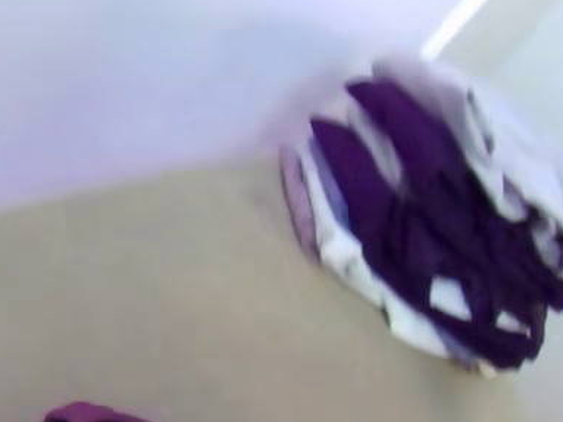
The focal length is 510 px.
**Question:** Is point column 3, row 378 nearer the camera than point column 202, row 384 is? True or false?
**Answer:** true

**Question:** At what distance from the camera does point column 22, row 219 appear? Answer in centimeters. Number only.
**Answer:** 28.5

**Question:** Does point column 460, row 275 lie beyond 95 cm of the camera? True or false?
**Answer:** false

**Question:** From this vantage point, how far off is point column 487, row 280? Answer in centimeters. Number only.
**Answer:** 45.7

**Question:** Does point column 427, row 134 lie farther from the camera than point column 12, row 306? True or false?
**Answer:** true

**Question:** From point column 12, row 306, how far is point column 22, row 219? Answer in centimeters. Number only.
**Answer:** 6.5

